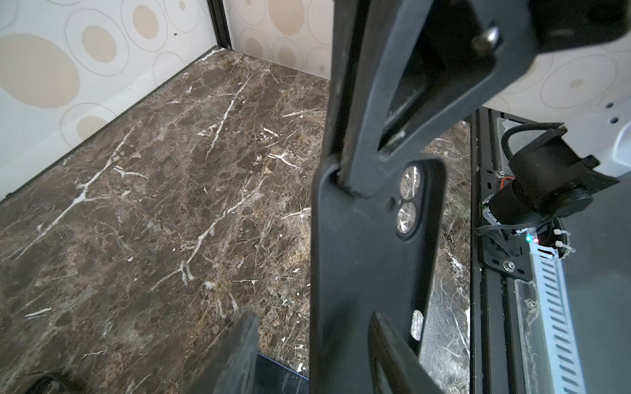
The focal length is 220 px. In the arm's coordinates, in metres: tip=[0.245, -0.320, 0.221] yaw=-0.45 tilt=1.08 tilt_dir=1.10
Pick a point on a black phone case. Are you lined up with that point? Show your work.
Black phone case: at (362, 266)
Where the gripper would land if lowered straight down: (310, 324)
Error right in the image ≈ 0.024 m
Error up in the image ≈ 0.022 m
Image right, in the arm's axes = (cos(yaw), sin(yaw)) = (cos(-0.45), sin(-0.45)) = (0.900, -0.435)
Image up, in the arm's axes = (-sin(yaw), cos(yaw)) = (0.435, 0.900)
Move = error right * image right + error up * image up = 0.024 * (0.900, -0.435) + 0.022 * (0.435, 0.900) = (0.031, 0.009) m
Target = tip + move = (0.245, -0.320) + (0.031, 0.009) = (0.276, -0.311) m
Distance to move = sqrt(0.031^2 + 0.009^2) = 0.032 m
Lined up (within 0.02 m)? 0.032 >= 0.02, so no
